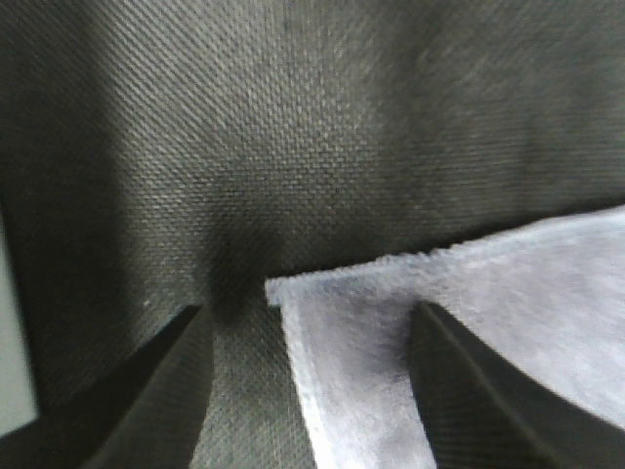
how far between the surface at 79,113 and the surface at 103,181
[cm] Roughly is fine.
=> Around 2 centimeters, point to point.
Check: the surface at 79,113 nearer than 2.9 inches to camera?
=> No.
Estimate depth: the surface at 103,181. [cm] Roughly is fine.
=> Maybe 13 centimeters.
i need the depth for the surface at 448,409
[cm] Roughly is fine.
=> 10 centimeters from the camera.
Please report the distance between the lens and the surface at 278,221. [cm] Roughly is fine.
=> It's 12 centimeters away.
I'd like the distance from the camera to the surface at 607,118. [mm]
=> About 108 millimeters.
